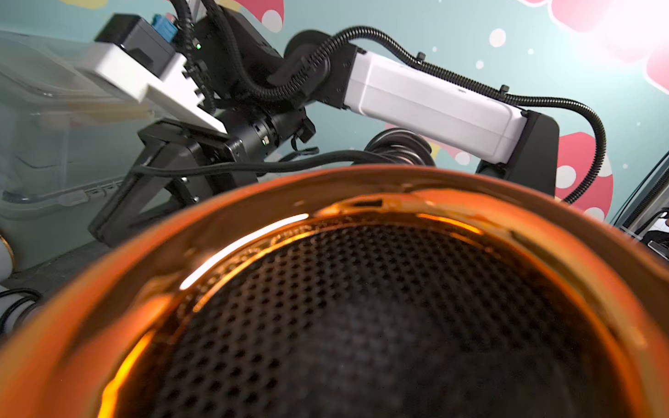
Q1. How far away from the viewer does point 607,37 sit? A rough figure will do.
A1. 19 inches.

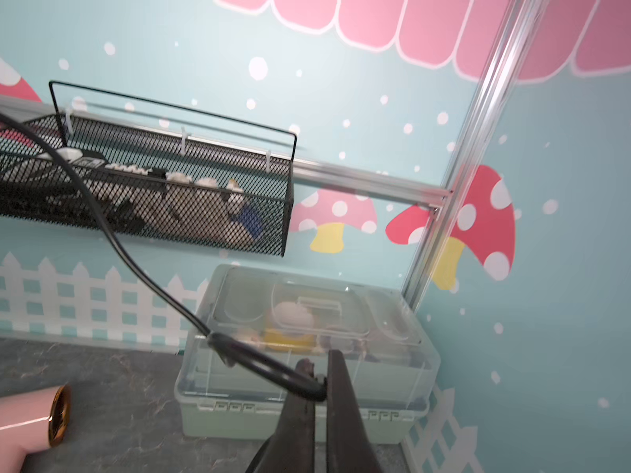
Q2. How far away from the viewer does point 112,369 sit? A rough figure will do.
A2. 20 inches.

